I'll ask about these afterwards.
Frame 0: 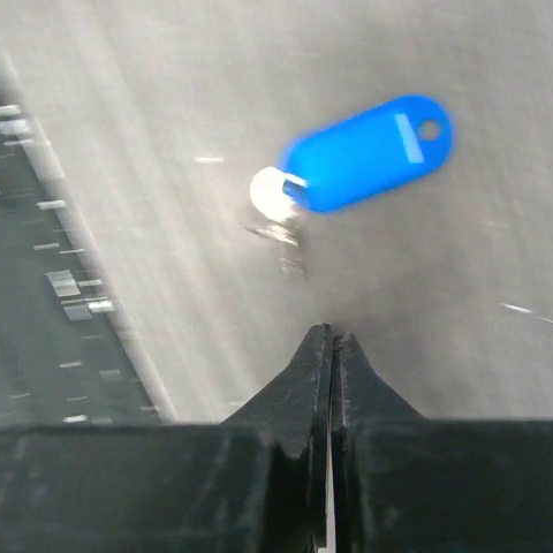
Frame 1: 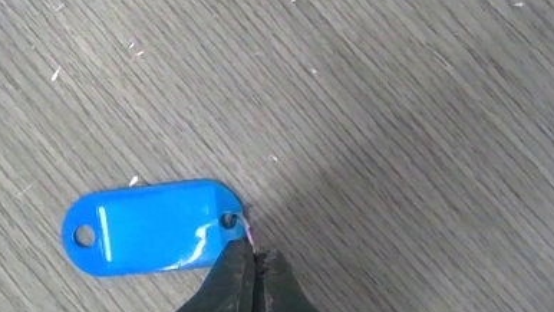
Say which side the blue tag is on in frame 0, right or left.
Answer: right
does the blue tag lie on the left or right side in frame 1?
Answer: left
